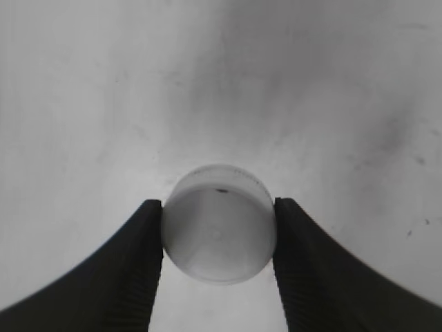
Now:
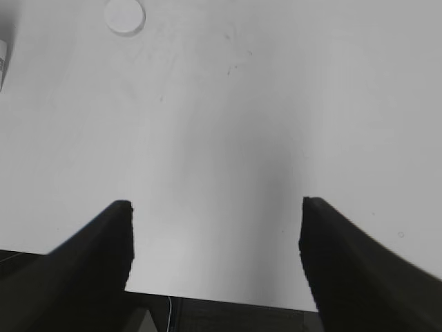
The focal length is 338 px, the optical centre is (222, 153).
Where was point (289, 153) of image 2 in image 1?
out of view
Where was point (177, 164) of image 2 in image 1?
out of view
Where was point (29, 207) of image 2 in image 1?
out of view
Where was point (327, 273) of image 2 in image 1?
on the gripper
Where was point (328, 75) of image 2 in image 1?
out of view
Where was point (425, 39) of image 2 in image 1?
out of view
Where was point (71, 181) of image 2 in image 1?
out of view
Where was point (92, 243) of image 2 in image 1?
on the gripper
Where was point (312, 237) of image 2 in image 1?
on the gripper
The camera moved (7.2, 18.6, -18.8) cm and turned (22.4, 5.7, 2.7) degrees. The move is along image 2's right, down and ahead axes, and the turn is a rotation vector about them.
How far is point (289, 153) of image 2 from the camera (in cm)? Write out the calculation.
Same point in image 1: out of view, so can't triangulate
Depth ≈ 33.8 cm
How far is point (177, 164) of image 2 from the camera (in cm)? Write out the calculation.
Same point in image 1: out of view, so can't triangulate
Depth ≈ 33.0 cm
